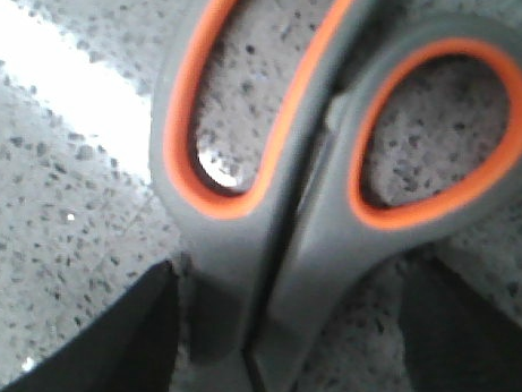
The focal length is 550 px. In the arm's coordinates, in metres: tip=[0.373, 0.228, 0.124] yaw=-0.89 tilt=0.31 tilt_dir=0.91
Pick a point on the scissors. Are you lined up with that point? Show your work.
Scissors: at (281, 248)
Where the gripper would land: (299, 299)
Gap right in the image ≈ -0.004 m
Gap up in the image ≈ 0.011 m
Image right, in the arm's axes = (cos(yaw), sin(yaw)) = (cos(-0.89), sin(-0.89)) = (0.629, -0.777)
Image up, in the arm's axes = (-sin(yaw), cos(yaw)) = (0.777, 0.629)
Move = gap right * image right + gap up * image up = -0.004 * (0.629, -0.777) + 0.011 * (0.777, 0.629) = (0.006, 0.010) m
Goal = tip + move = (0.373, 0.228) + (0.006, 0.010) = (0.379, 0.238) m
Length of the move = sqrt(0.006^2 + 0.010^2) = 0.012 m
Lined up (within 0.02 m)? 0.012 < 0.02, so yes
